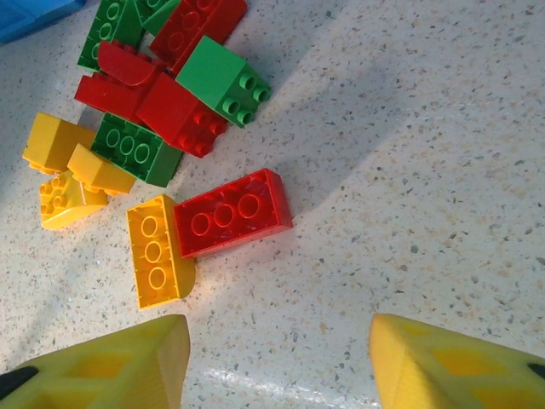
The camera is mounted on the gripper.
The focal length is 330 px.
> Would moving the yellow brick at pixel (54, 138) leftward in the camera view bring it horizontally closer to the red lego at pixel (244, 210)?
no
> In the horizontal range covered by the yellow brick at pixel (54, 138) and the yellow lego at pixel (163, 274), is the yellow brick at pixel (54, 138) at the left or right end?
left
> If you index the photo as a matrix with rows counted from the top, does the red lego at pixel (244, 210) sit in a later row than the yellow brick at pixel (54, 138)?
yes
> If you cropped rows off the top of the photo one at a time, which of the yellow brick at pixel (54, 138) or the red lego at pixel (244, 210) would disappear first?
the yellow brick
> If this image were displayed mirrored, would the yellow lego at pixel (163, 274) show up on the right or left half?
right
